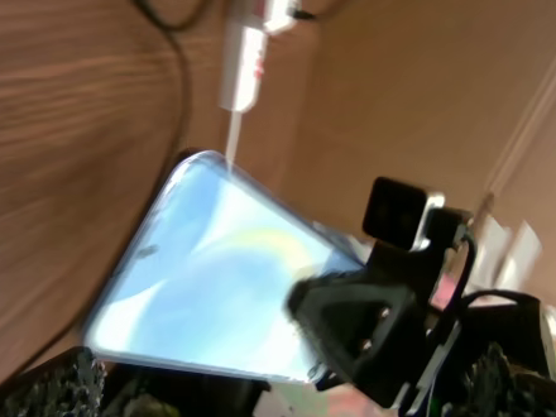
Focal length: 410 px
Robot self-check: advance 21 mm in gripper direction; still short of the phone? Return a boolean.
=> True
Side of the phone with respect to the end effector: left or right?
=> Left
